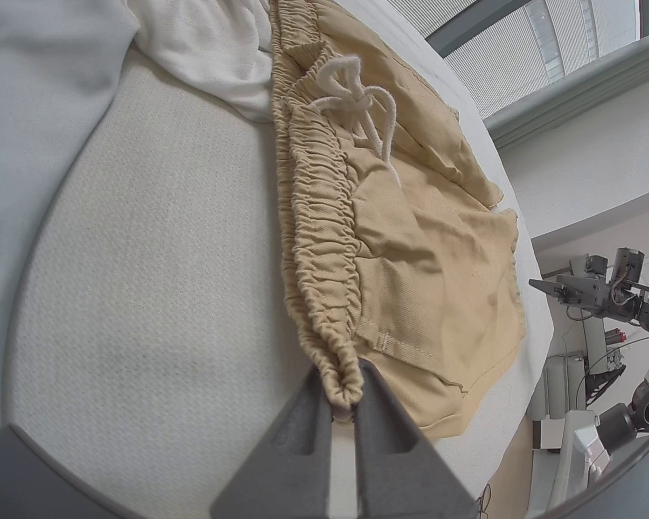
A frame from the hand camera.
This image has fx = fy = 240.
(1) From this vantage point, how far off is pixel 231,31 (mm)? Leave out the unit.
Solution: 96
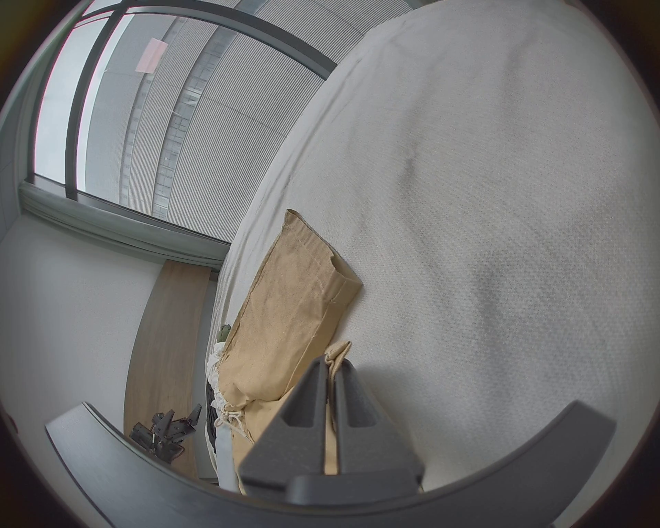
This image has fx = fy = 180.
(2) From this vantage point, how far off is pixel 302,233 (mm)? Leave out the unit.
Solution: 247
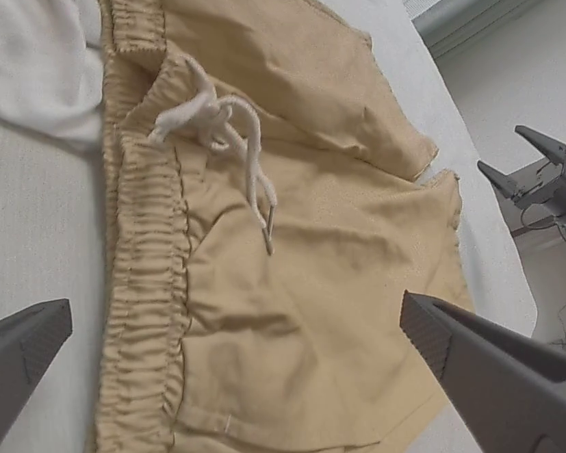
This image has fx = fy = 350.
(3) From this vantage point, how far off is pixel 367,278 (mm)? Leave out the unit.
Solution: 287
